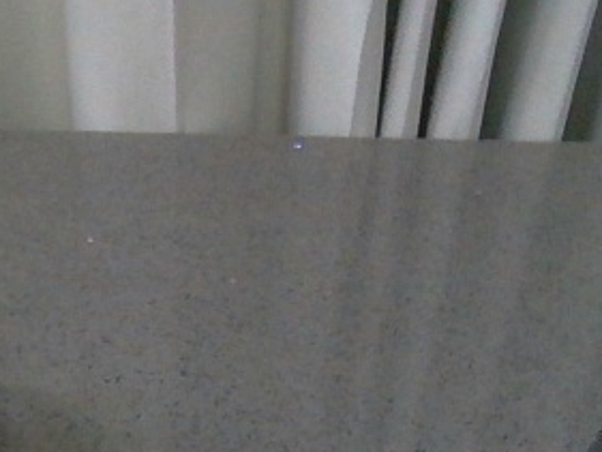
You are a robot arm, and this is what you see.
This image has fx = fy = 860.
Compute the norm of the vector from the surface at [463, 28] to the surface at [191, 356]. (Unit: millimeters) 362
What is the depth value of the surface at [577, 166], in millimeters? 725
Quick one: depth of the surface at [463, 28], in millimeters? 690
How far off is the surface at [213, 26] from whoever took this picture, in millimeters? 678
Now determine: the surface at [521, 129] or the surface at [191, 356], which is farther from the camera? surface at [521, 129]
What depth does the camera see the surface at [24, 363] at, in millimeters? 452
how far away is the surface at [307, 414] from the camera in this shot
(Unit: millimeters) 441
